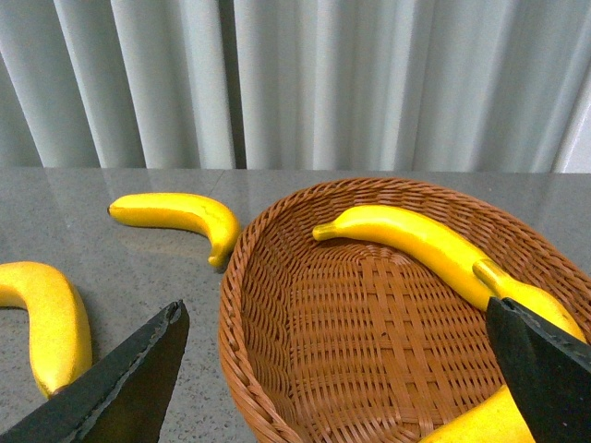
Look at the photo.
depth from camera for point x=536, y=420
The depth is 8.4 centimetres.
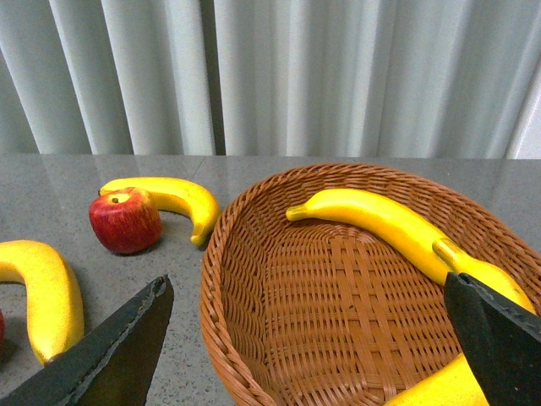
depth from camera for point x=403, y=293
The depth is 30.1 centimetres.
